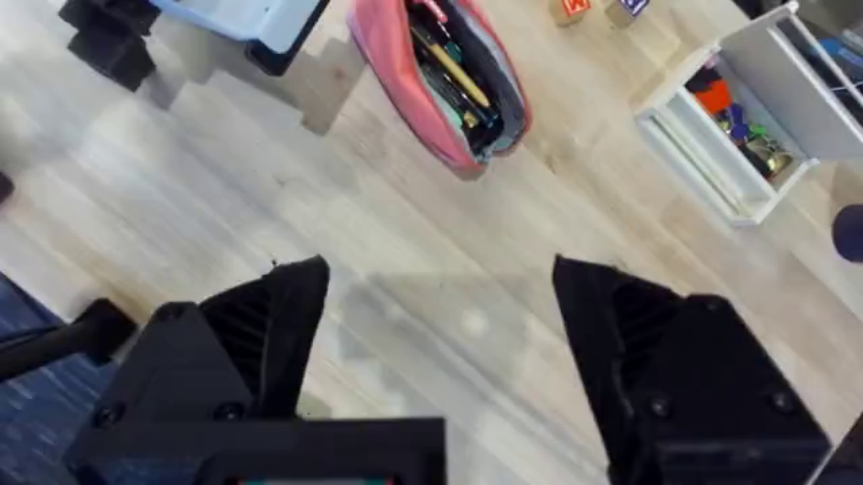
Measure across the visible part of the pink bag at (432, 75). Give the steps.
Real size ~ 12.4 cm
Edges: (392, 101), (496, 36)
Size in the image = sqrt((496 - 392)**2 + (101 - 36)**2) = 123 px
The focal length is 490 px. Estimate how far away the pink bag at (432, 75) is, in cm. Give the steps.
Depth = focal length * real size / size in the image = 490 * 12.4 / 123 = 49.4 cm
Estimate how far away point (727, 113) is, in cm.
56.6
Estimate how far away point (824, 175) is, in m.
0.619
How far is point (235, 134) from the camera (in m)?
0.509
